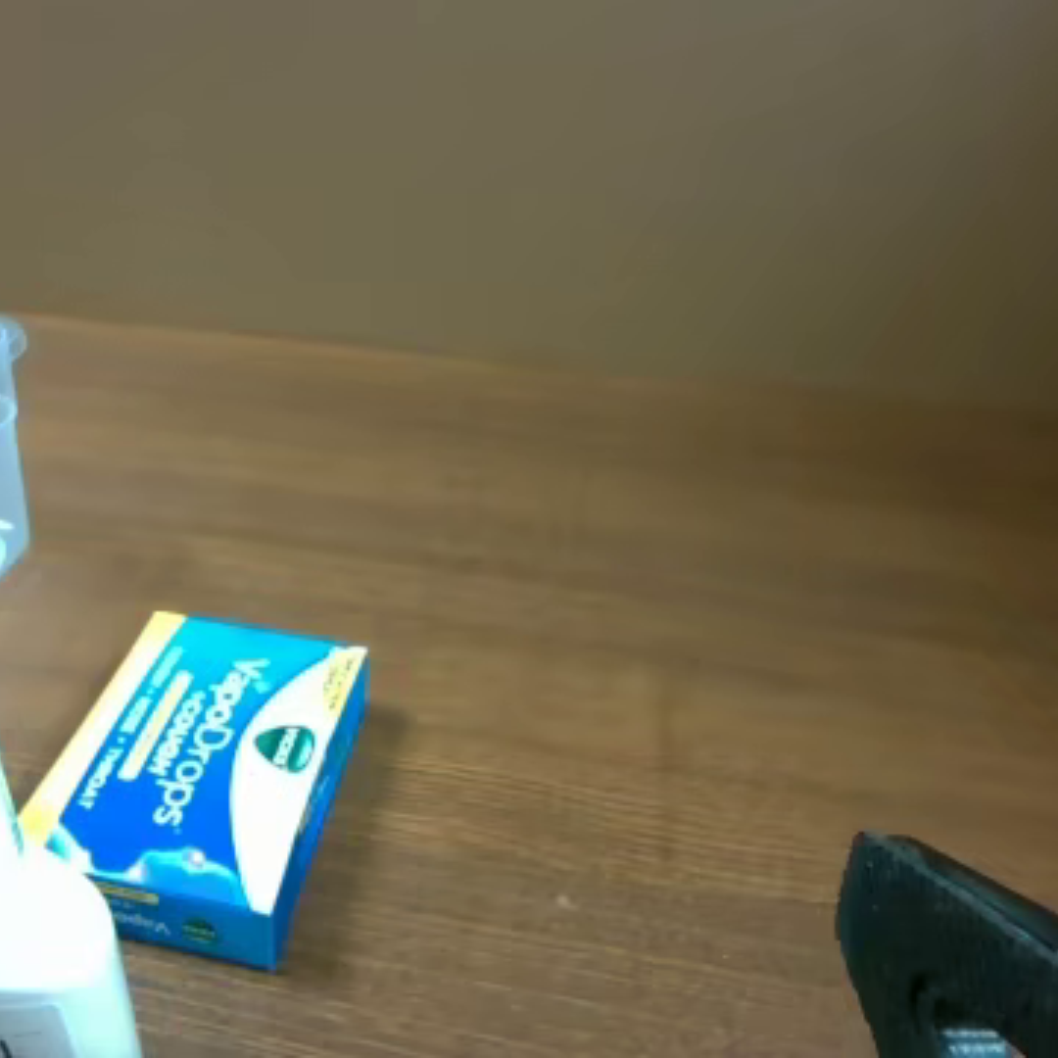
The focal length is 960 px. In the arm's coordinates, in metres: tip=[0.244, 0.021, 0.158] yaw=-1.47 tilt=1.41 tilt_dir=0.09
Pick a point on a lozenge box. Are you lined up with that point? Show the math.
Lozenge box: pixel (177, 803)
Spot straight below the gripper: below the picture
Gap right in the picture ≈ -0.058 m
Gap up in the picture ≈ 0.125 m
Picture right, in the arm's axes = (cos(yaw), sin(yaw)) = (cos(-1.47), sin(-1.47)) = (0.101, -0.995)
Picture up, in the arm's axes = (-sin(yaw), cos(yaw)) = (0.995, 0.101)
Move = gap right × picture right + gap up × picture up = -0.058 × (0.101, -0.995) + 0.125 × (0.995, 0.101) = (0.119, 0.070) m
New position = tip + move = (0.244, 0.021) + (0.119, 0.070) = (0.363, 0.091) m
Length of the move = √(0.119² + 0.070²) = 0.138 m
Lined up (within 0.02 m)? 0.138 ≥ 0.02, so no
